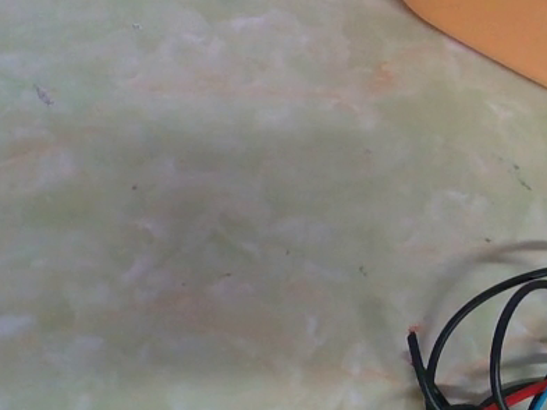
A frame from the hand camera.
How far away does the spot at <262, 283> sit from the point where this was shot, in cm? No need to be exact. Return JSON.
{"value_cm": 20}
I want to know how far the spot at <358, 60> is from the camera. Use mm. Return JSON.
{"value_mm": 230}
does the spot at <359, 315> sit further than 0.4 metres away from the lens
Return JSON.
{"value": false}
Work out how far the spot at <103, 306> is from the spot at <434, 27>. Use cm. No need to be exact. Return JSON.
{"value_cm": 17}
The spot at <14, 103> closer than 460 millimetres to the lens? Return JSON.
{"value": true}
